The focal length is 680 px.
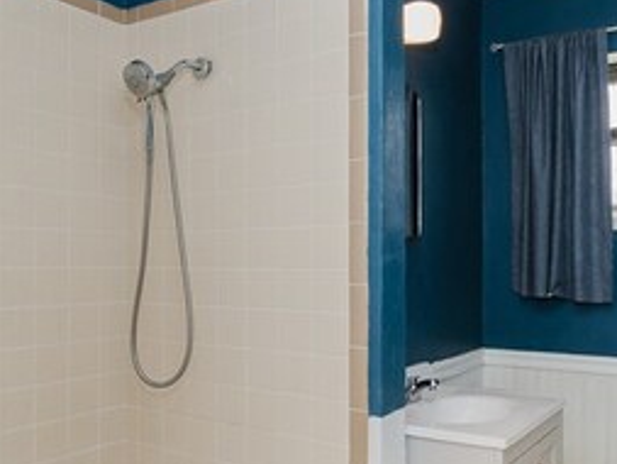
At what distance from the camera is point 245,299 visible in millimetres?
1829

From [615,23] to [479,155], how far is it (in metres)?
0.71

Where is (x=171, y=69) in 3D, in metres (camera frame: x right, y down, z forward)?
(-0.39, -0.46, 1.95)

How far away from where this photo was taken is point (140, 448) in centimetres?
204

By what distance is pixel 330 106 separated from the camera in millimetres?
1700

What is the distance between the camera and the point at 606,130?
2.60 metres

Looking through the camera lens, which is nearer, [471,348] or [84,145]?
[84,145]

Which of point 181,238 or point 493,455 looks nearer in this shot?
point 493,455

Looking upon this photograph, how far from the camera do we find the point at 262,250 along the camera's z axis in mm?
1801

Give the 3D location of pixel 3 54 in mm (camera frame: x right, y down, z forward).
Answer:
(-788, -454, 1781)

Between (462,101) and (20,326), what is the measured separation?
6.13 feet

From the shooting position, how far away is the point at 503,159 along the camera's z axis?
2.89m

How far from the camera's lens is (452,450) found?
1.69 meters

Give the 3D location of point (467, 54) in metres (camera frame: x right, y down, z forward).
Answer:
(0.66, -0.72, 2.84)

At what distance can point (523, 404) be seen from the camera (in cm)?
208

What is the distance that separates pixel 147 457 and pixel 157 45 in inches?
48.8

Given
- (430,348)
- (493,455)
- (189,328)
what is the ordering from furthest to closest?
(430,348), (189,328), (493,455)

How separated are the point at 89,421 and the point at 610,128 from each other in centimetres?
217

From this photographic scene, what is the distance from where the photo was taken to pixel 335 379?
5.46 ft

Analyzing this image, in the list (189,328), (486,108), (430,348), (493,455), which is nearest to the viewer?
(493,455)

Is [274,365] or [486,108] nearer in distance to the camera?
[274,365]

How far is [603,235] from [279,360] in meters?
1.49

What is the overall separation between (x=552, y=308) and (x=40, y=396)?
197 centimetres
